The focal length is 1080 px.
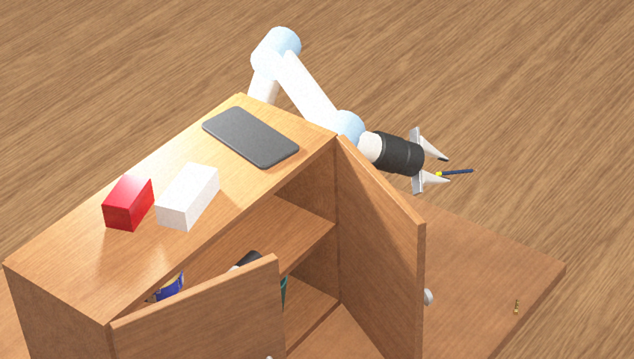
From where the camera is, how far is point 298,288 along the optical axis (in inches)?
74.72

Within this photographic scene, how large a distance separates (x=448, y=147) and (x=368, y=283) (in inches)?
68.68

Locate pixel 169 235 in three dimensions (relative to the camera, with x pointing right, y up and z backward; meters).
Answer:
(-0.204, -0.078, -1.489)

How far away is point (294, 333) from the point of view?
1.81 metres

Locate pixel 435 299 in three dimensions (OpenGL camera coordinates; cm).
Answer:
(20.7, -21.0, -188.3)

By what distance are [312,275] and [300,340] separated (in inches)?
4.94

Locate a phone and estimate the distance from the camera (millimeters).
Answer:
(250, 137), 1645 millimeters

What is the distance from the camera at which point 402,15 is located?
4071mm

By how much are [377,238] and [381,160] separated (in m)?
0.19

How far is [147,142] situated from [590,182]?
4.614ft

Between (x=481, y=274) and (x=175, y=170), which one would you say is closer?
(x=175, y=170)

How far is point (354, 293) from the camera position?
1.81 metres

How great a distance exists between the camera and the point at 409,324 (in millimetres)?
1631

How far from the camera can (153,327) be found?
139.2cm

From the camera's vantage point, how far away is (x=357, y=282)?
1.78 m

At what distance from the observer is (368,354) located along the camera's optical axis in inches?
70.45

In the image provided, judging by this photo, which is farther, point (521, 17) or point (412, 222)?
point (521, 17)

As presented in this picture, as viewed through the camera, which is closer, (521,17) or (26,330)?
(26,330)
